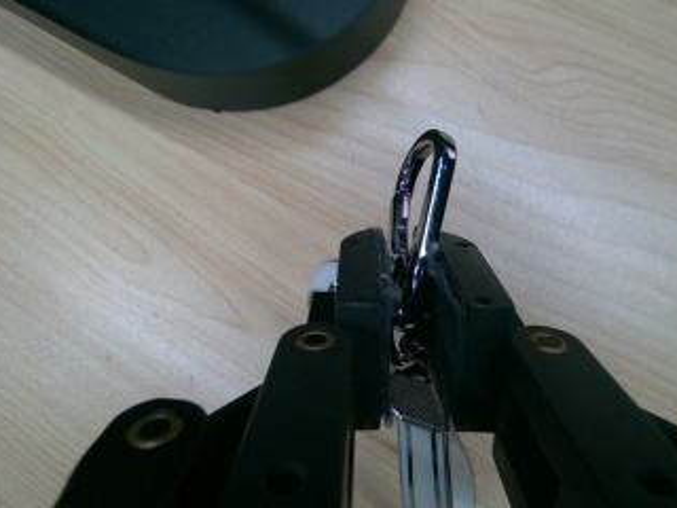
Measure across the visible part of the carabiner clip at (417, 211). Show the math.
Actual size ≈ 3.4 cm
Edge pixels: (401, 288), (434, 131)
Apparent size = √((434 - 401)² + (288 - 131)²) = 160 px
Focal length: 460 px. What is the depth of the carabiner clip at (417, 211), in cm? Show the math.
Distance from the camera = focal length · actual size / apparent size = 460 · 3.4 / 160 = 9.8 cm
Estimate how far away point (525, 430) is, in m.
0.07
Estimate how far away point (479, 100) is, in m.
0.19
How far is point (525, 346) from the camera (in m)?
0.07
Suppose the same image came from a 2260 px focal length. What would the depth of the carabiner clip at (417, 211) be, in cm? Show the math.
Distance from the camera = focal length · actual size / apparent size = 2260 · 3.4 / 160 = 48.0 cm
